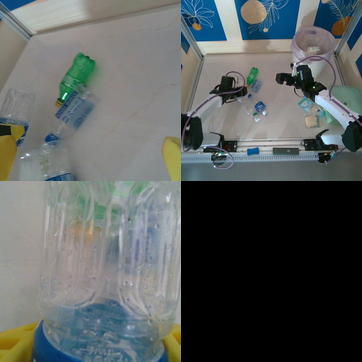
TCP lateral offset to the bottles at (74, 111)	0.031 m left
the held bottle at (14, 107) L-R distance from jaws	0.171 m left
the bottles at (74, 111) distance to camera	0.335 m
